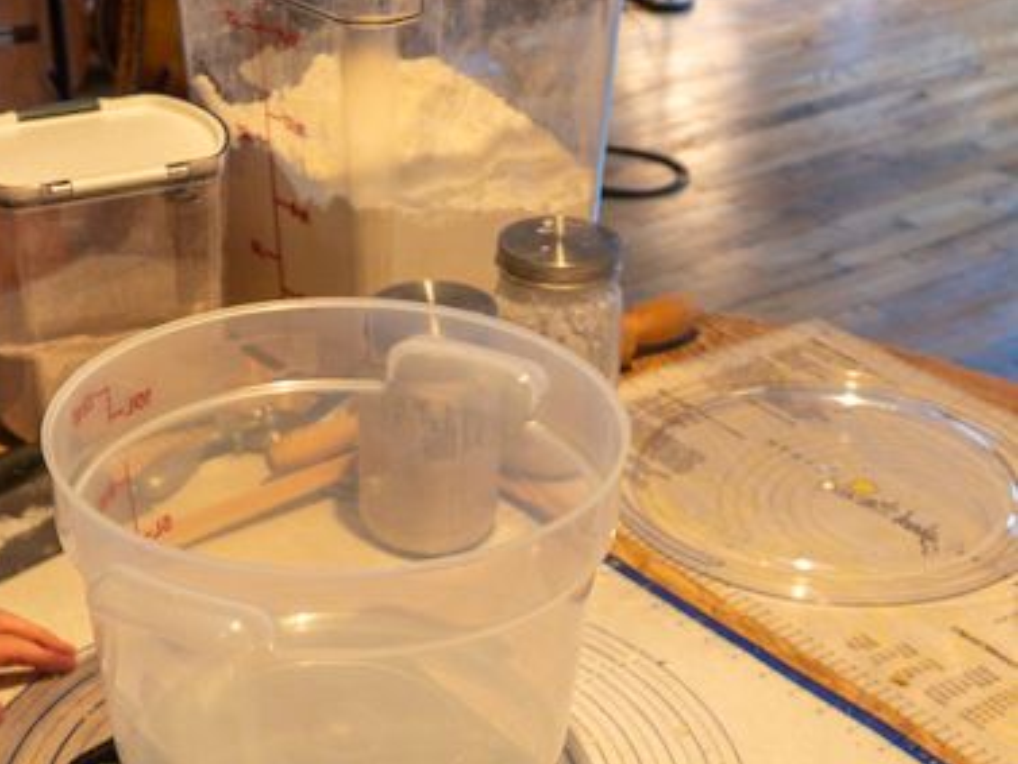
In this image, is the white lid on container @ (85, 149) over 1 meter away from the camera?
Yes.

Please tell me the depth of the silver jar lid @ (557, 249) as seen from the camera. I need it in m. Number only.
1.65

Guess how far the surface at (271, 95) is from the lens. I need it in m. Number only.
1.77

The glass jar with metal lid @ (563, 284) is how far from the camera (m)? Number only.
1.65

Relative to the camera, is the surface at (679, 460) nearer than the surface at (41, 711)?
No.

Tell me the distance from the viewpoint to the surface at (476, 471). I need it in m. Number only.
1.58

